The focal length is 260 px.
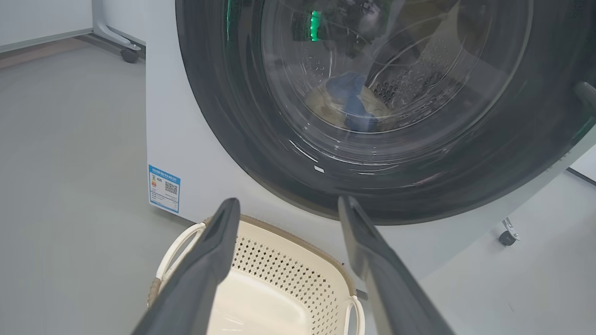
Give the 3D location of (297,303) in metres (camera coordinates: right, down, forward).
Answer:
(-0.002, 0.253, 0.481)

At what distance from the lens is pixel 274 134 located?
13.92 inches

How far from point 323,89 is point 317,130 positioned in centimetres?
5.9

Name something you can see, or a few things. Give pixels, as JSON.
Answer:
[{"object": "big white washing machine", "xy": [180, 133]}]

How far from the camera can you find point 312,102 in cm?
33.5

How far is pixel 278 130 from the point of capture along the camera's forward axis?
1.153ft

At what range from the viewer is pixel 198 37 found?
25.9cm

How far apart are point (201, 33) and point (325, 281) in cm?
41.8

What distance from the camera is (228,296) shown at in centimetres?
46.7

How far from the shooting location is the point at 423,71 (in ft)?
0.997

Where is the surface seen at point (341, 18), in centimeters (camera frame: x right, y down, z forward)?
(4.6, -15.9, 26.6)

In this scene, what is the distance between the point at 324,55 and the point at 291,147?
0.132 meters

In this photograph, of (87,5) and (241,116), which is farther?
(87,5)

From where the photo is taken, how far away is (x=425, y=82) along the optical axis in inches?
12.27

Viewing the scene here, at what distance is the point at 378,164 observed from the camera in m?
0.380

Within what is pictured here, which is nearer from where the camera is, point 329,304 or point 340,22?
point 340,22

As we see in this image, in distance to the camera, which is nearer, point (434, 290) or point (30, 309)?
point (30, 309)

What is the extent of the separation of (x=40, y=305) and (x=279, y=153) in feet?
1.414
